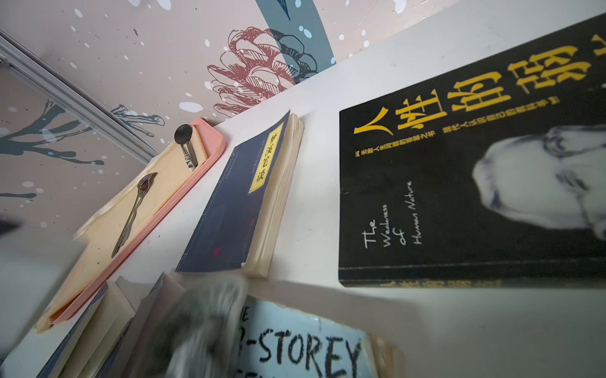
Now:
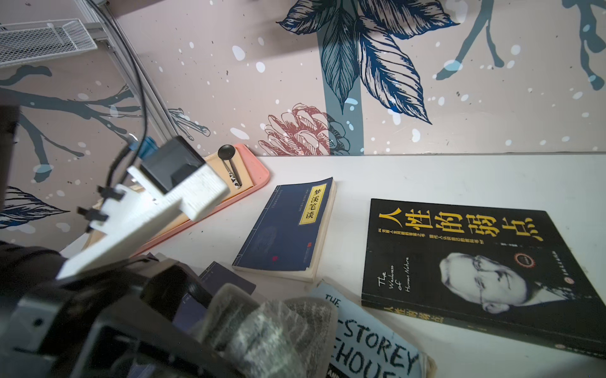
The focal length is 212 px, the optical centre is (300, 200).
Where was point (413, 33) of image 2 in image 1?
out of view
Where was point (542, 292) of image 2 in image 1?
out of view
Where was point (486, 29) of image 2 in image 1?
out of view
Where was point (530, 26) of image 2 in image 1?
out of view
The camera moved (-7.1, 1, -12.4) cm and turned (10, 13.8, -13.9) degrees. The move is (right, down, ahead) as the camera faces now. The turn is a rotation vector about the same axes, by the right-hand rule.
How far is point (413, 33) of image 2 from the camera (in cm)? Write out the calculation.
Same point in image 1: out of view, so can't triangulate
Depth by eye ≈ 37.1 cm
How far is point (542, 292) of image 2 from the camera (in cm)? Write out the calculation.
Same point in image 1: out of view, so can't triangulate
Depth by eye ≈ 20.7 cm
